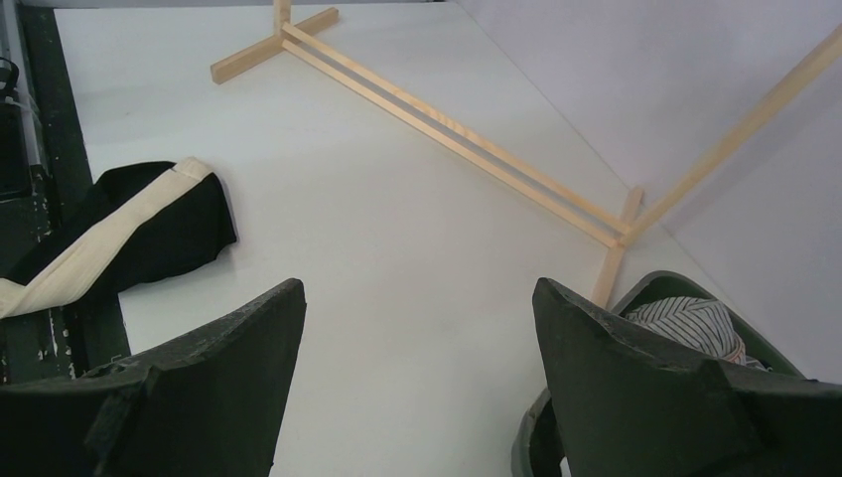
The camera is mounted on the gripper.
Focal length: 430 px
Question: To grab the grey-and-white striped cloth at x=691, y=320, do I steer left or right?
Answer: right

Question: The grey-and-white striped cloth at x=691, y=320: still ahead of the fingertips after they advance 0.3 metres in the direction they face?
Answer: No.

